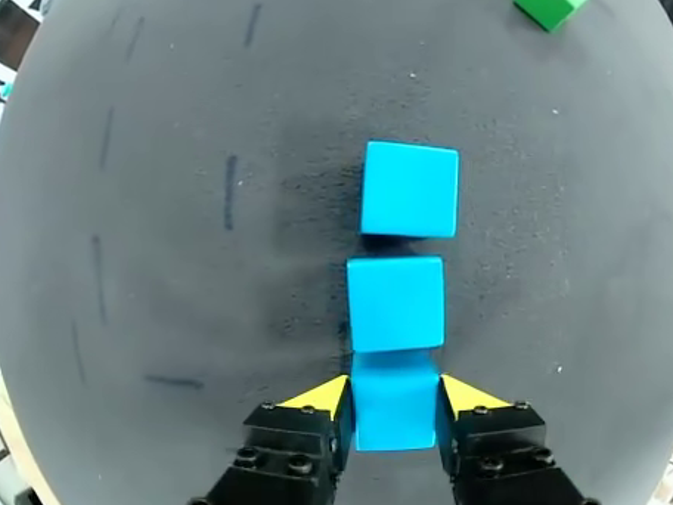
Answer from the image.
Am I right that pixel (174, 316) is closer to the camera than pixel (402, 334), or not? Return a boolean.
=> False
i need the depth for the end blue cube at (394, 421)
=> Roughly 0.097 m.
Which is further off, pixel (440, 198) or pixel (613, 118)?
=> Pixel (613, 118).
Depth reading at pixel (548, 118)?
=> Roughly 0.120 m.
